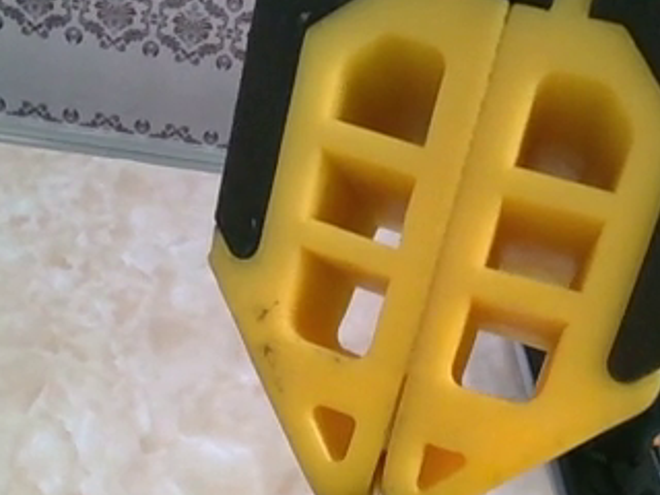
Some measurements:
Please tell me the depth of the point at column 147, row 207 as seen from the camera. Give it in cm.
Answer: ~61.4 cm
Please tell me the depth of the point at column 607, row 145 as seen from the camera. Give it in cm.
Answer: ~8.2 cm
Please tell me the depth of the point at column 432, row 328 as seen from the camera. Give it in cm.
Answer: ~8.5 cm
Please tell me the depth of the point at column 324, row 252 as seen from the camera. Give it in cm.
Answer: ~8.7 cm
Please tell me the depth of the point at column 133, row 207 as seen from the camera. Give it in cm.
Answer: ~61.0 cm
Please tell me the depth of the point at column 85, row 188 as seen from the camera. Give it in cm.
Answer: ~61.1 cm
